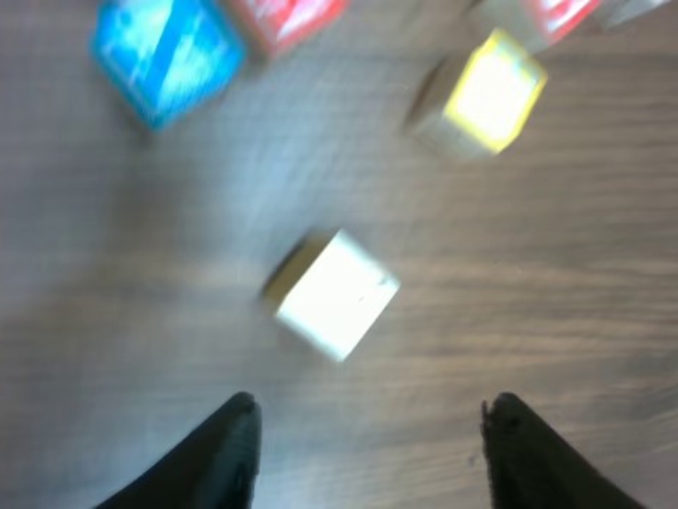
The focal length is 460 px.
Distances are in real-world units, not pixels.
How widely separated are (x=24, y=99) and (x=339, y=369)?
0.145 m

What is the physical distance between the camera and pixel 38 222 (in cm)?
15.4

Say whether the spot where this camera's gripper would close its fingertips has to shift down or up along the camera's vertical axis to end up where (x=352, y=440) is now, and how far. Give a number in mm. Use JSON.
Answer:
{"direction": "down", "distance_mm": 45}

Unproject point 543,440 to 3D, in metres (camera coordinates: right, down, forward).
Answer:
(0.032, 0.029, 0.069)

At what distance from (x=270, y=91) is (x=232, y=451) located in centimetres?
13.6

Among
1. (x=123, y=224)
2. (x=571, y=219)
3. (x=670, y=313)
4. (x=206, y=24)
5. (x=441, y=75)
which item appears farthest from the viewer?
(x=670, y=313)

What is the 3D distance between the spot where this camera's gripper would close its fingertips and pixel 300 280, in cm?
6.4

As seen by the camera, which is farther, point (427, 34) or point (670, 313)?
point (670, 313)

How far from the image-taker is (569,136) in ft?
0.716

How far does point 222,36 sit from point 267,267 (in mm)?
81

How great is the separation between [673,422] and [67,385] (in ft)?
1.036

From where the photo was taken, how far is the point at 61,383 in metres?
0.160

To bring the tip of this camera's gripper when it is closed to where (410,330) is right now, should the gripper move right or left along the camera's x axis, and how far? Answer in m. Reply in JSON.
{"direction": "right", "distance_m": 0.026}

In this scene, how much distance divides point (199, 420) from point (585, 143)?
21.6 cm

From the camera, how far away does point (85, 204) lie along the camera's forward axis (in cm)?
15.8

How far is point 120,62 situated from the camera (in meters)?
0.131

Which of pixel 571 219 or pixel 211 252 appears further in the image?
pixel 571 219

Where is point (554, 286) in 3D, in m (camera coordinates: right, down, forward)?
(0.108, 0.016, 0.223)

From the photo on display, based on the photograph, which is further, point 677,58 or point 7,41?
point 677,58

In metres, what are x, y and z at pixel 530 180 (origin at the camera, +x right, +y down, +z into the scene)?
(0.091, -0.035, 0.213)

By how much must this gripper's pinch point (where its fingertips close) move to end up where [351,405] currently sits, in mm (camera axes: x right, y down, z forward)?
(0, 30, 99)

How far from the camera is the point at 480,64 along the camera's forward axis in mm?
165

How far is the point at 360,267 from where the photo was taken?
158 mm

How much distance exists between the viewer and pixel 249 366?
18.0 centimetres

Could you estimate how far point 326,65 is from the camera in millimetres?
179

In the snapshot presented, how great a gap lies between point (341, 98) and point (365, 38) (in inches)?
1.03

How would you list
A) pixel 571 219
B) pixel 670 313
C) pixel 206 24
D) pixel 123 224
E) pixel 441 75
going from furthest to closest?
pixel 670 313, pixel 571 219, pixel 441 75, pixel 123 224, pixel 206 24
